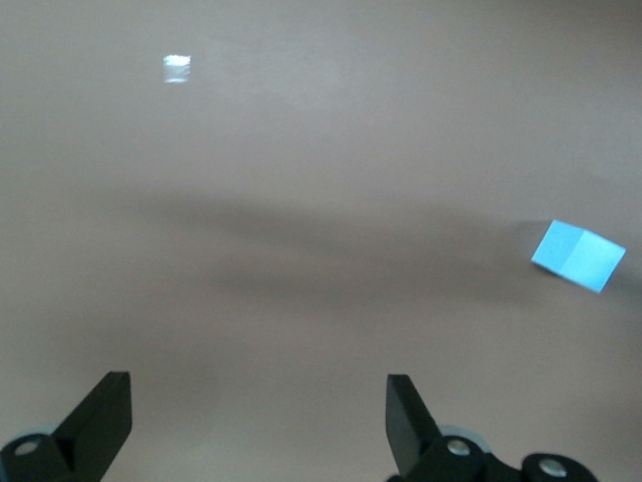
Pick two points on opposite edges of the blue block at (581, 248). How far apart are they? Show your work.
Physical size ≈ 6.2 cm
Edge pixels: (566, 279), (590, 232)
Apparent size = √((590 - 566)² + (279 - 232)²) = 53 px
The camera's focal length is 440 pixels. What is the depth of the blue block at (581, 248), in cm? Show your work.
Distance from the camera = focal length · physical size / apparent size = 440 · 6.2 / 53 = 51.5 cm
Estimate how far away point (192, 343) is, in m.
0.568
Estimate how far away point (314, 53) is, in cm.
49.6
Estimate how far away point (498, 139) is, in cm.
52.6
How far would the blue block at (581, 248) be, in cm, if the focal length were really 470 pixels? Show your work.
Distance from the camera = focal length · physical size / apparent size = 470 · 6.2 / 53 = 55.0 cm
